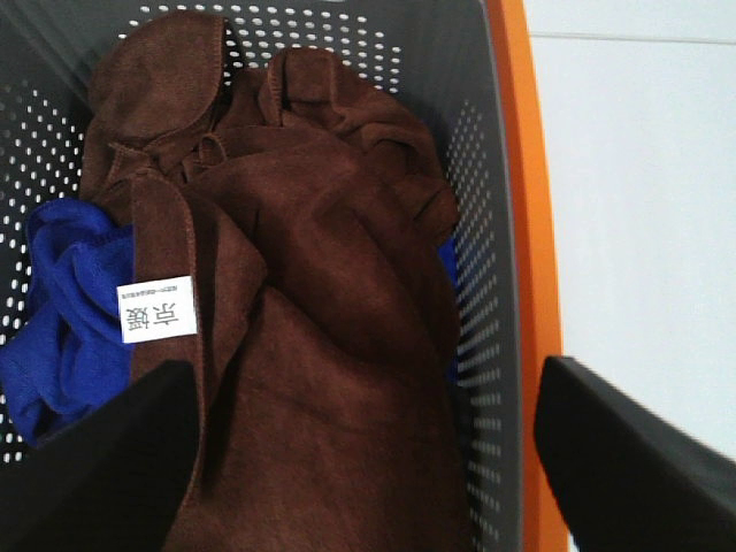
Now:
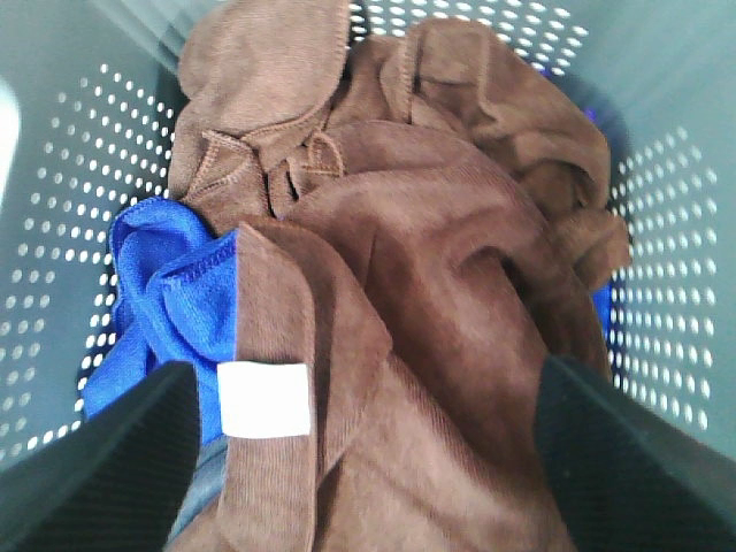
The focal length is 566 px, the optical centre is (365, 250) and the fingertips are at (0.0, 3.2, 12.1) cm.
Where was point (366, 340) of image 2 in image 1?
[243, 262]
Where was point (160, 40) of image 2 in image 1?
[73, 72]
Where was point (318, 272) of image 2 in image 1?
[202, 217]
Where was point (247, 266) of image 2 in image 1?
[141, 207]
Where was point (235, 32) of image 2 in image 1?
[133, 55]
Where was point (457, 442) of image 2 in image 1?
[326, 344]
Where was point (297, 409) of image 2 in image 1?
[184, 315]
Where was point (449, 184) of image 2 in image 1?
[308, 157]
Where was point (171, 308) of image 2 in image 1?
[80, 271]
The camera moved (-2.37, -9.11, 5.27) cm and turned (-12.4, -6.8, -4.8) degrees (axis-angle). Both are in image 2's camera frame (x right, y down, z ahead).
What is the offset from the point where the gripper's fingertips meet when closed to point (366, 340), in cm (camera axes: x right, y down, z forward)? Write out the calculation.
In image 1: (243, 262)
Lens distortion: small
Without the rotation = (243, 262) rotated by (12.4, 6.8, 4.8) degrees = (315, 131)
Shift in y = 131 - 340 = -209 px
Pixels from centre = 131 - 250 = -119 px
Depth = (focal length * move down - pixels from centre * move ahead) / shift = (566 * (-9.11) - (-119) * 5.27) / (-209) = (-5156.26 - (-627.13)) / (-209) = -4529.13 / (-209) = 21.7 cm
Right of the camera = (x - centre x) * depth / focal length = (366 - 365) * 21.7 / 566 = 0.0 cm
Down from the camera = (y - centre y) * depth / focal length = (340 - 250) * 21.7 / 566 = 3.5 cm
Offset = (right, down, depth) - fingertips = (0.0, 3.5, 21.7) - (0.0, 3.2, 12.1) = (0.0, 0.3, 9.6) cm
Would the fingertips close on that exact spot? no
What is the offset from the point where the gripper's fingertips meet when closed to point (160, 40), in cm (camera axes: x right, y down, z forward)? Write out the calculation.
In image 1: (73, 72)
Lens distortion: small
Without the rotation = (73, 72) rotated by (12.4, 6.8, 4.8) degrees = (151, -84)
Shift in y = -84 - 40 = -124 px
Pixels from centre = -84 - 250 = -334 px
Depth = (focal length * move down - pixels from centre * move ahead) / shift = (566 * (-9.11) - (-334) * 5.27) / (-124) = (-5156.26 - (-1760.18)) / (-124) = -3396.08 / (-124) = 27.4 cm
Right of the camera = (x - centre x) * depth / focal length = (160 - 365) * 27.4 / 566 = -9.9 cm
Down from the camera = (y - centre y) * depth / focal length = (40 - 250) * 27.4 / 566 = -10.2 cm
Offset = (right, down, depth) - fingertips = (-9.9, -10.2, 27.4) - (0.0, 3.2, 12.1) = (-9.9, -13.4, 15.3) cm
Would the fingertips close on that exact spot? no
